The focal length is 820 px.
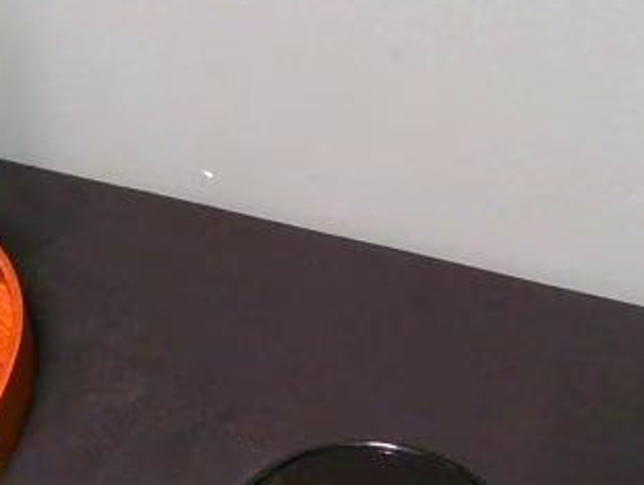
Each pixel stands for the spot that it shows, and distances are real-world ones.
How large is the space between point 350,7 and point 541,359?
16.5 centimetres

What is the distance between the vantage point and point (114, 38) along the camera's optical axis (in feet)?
1.36

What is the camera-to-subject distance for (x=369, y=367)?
12.01 inches

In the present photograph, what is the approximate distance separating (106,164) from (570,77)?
0.26m

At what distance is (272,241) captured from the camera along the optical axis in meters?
0.39

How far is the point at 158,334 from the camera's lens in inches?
12.91

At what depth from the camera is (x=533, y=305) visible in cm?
33.8

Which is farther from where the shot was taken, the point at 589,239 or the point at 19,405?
the point at 589,239

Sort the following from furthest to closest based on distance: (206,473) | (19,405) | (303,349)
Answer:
(303,349)
(19,405)
(206,473)

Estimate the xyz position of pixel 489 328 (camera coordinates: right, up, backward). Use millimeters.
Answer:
(67, -35, -324)

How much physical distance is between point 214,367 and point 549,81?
17.1 cm

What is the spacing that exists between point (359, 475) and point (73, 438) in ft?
0.43

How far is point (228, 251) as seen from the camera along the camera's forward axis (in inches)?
15.23

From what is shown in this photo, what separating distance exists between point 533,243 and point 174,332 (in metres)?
0.16

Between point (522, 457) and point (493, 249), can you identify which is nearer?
point (522, 457)

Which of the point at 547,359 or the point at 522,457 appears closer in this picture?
the point at 522,457

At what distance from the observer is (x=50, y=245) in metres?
0.40

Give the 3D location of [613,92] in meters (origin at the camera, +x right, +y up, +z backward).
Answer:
(0.111, 0.057, -0.313)

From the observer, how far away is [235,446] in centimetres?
26.9

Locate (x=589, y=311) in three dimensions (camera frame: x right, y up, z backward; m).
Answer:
(0.110, -0.029, -0.332)

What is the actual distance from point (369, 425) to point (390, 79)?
15.4 centimetres

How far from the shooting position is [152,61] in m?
0.41

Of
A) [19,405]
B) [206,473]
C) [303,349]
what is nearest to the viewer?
[206,473]
